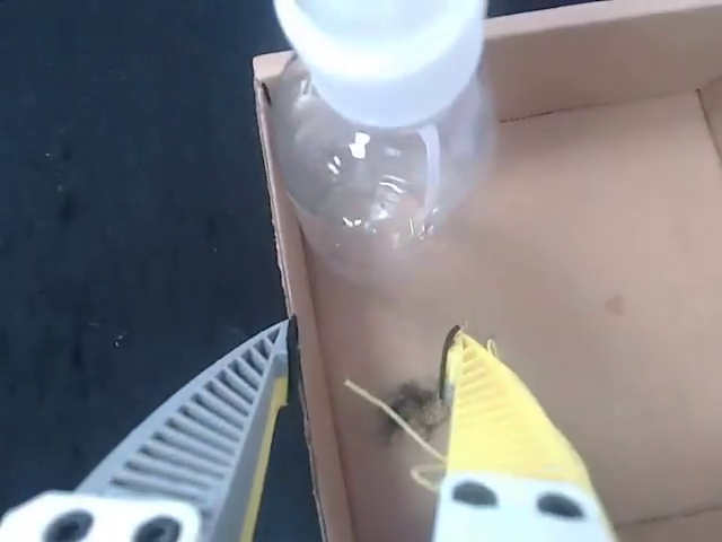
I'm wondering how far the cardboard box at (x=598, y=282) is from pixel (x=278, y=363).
Approx. 11.5 centimetres
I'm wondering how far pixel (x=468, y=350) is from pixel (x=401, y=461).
Approx. 6.0 centimetres
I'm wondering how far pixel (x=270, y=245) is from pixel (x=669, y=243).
Approx. 13.4 centimetres
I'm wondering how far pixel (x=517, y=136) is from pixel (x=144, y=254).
Approx. 13.3 centimetres
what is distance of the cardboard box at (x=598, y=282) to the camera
Approx. 17.1 centimetres
